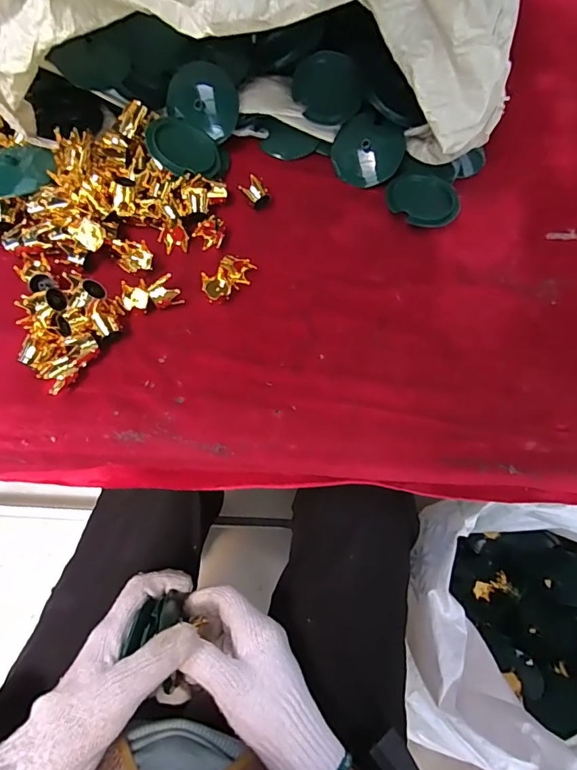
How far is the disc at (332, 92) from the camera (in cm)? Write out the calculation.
Opposite edges: (327, 50), (327, 125)
Physical size ≈ 8.0 cm
Size in the image = 125 − 50 = 75 px
Focal length ≈ 450 px
Depth = focal length × physical size ÷ size in the image = 450 × 8.0 ÷ 75 = 48.0 cm
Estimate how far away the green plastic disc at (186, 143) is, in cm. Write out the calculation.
Opposite edges: (146, 129), (219, 169)
Physical size ≈ 8.4 cm
Size in the image = √((219 − 146)² + (169 − 129)²) = 83 px
Depth = focal length × physical size ÷ size in the image = 450 × 8.4 ÷ 83 = 45.5 cm
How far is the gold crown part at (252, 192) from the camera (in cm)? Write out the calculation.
Opposite edges: (249, 177), (269, 202)
Physical size ≈ 3.2 cm
Size in the image = √((269 − 249)² + (202 − 177)²) = 32 px
Depth = focal length × physical size ÷ size in the image = 450 × 3.2 ÷ 32 = 45.0 cm
